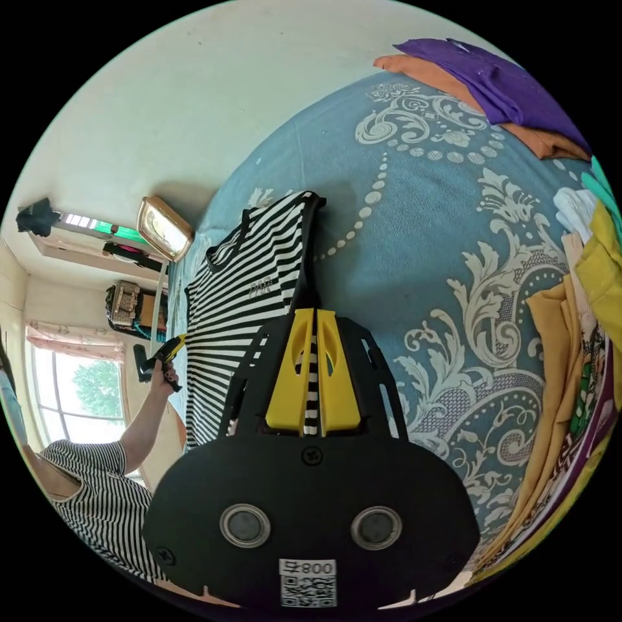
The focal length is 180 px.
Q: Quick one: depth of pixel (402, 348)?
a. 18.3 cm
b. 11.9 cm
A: a
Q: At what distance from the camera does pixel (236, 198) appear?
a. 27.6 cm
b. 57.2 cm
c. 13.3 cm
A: b
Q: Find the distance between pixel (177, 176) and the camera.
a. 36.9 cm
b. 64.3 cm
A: b
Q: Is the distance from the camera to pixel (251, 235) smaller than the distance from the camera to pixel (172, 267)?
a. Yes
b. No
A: a
